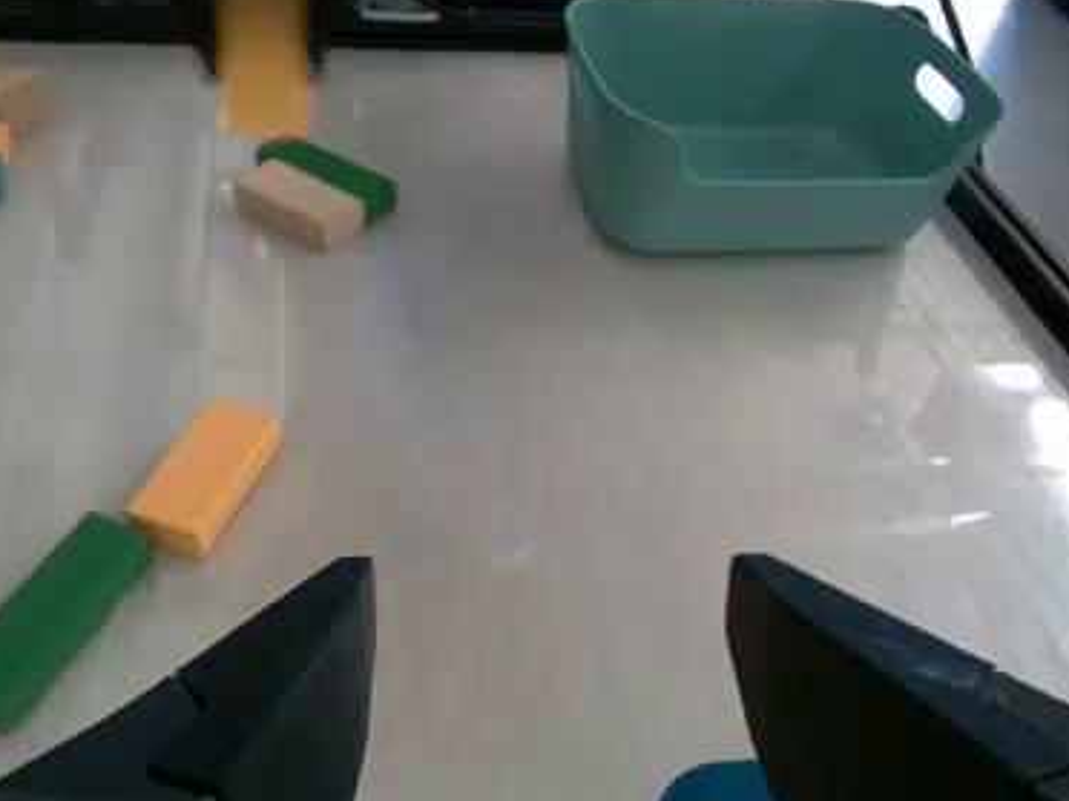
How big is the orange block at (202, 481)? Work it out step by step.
Real size ≈ 6.3 cm
Endpoints: (158, 541), (258, 408)
Apparent size = √((258 - 158)² + (541 - 408)²) = 166 px
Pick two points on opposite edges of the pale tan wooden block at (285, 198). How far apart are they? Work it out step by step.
Real size ≈ 6.4 cm
Endpoints: (242, 178), (356, 232)
Apparent size = √((356 - 242)² + (232 - 178)²) = 126 px
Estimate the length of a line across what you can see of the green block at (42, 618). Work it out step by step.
Real size ≈ 2.8 cm
Endpoints: (14, 593), (78, 651)
Apparent size = √((78 - 14)² + (651 - 593)²) = 86 px
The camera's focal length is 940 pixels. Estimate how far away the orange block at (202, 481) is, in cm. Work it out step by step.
Depth = focal length × real size / apparent size = 940 × 6.3 / 166 = 35.7 cm
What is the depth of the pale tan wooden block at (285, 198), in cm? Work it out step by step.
Depth = focal length × real size / apparent size = 940 × 6.4 / 126 = 47.7 cm
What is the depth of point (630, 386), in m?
0.40
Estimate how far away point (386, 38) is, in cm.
59.9
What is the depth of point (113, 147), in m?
0.50
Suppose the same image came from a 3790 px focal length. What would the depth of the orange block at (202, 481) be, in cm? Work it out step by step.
Depth = focal length × real size / apparent size = 3790 × 6.3 / 166 = 143.8 cm
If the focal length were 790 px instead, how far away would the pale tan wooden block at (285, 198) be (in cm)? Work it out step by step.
Depth = focal length × real size / apparent size = 790 × 6.4 / 126 = 40.1 cm
